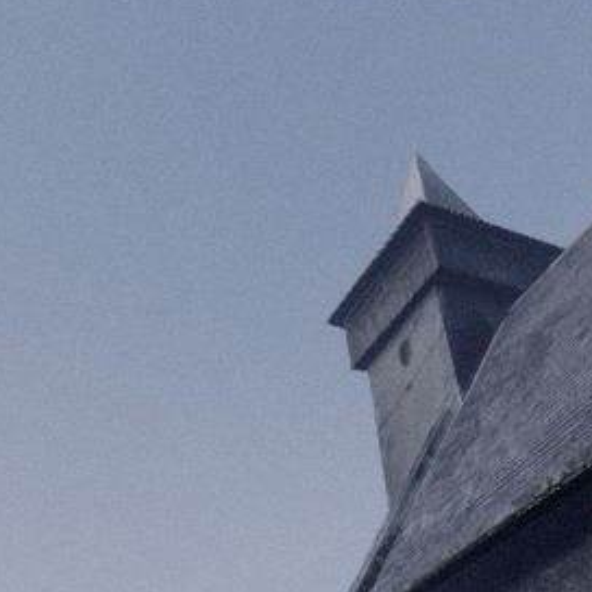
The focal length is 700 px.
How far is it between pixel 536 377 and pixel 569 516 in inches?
123

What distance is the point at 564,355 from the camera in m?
8.58

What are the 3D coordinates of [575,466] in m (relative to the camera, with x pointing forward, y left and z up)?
(5.53, -2.35, -1.45)

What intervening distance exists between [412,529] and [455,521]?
169 centimetres

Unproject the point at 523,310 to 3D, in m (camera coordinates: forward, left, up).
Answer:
(12.93, -4.44, -0.29)

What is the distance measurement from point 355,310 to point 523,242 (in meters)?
4.35

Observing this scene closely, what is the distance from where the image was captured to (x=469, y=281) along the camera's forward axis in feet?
46.8

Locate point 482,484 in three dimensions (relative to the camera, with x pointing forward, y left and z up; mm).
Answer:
(8275, -2297, -2313)

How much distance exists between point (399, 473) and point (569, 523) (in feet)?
25.9

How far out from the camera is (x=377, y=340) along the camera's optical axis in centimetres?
1567

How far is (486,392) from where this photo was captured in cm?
1121

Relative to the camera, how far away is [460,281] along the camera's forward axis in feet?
46.7

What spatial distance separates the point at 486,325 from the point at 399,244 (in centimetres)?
279

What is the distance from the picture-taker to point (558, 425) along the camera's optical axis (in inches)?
282

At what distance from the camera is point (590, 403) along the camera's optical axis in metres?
6.71

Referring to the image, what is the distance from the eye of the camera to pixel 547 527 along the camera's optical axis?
6488 mm

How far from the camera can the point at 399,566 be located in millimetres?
9218
